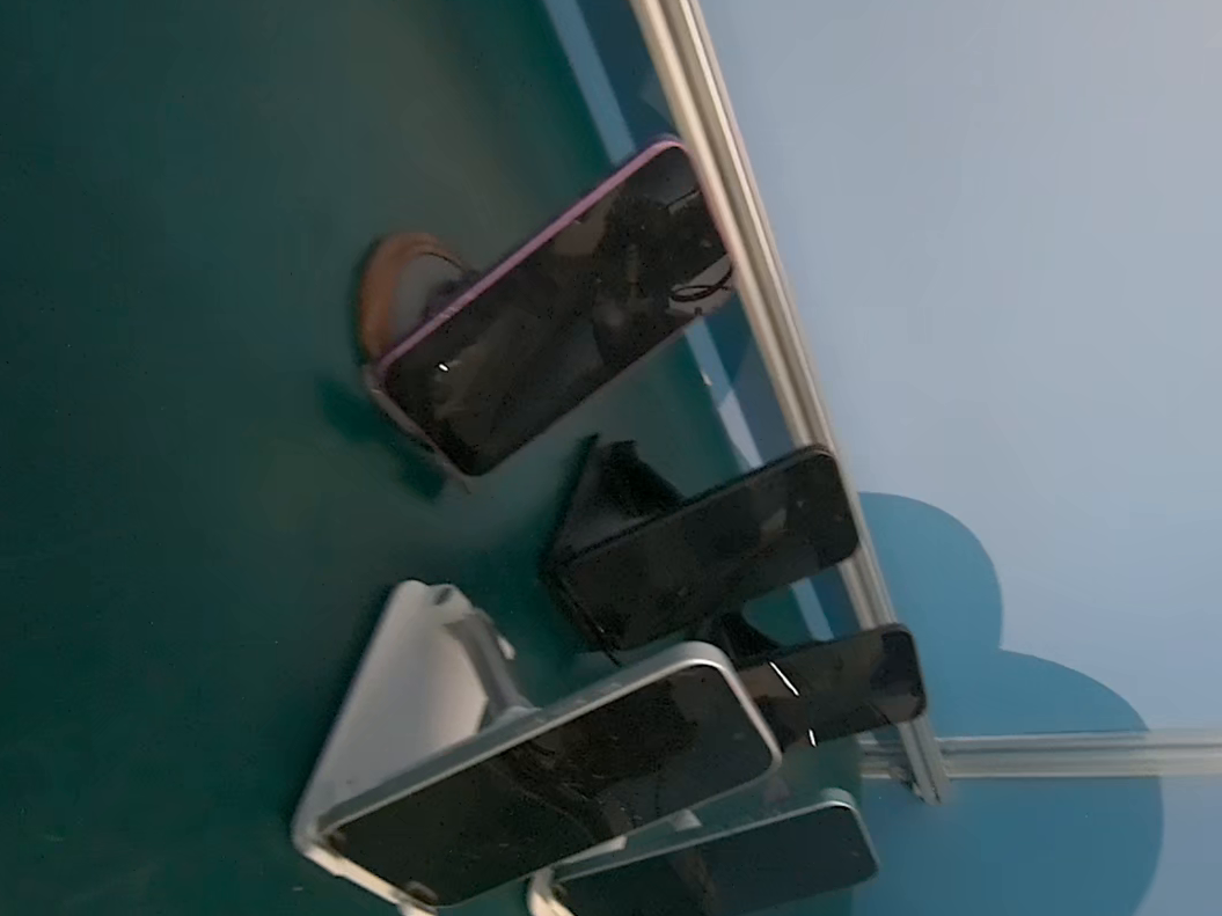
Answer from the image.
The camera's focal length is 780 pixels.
Query: What's the distance to the white stand at pixel (434, 676) from the camera position? Answer in m. Return JSON.
Result: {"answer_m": 0.317}
Query: Am I right that the phone at pixel (605, 285) is wider than 0.1 m? Return JSON.
Result: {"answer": false}
Query: What is the longest measurement of the phone at pixel (605, 285)? Answer in m. Return JSON.
Result: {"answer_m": 0.143}
Query: What's the distance to the phone at pixel (605, 285) from the camera position? Answer in m. Return JSON.
Result: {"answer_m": 0.298}
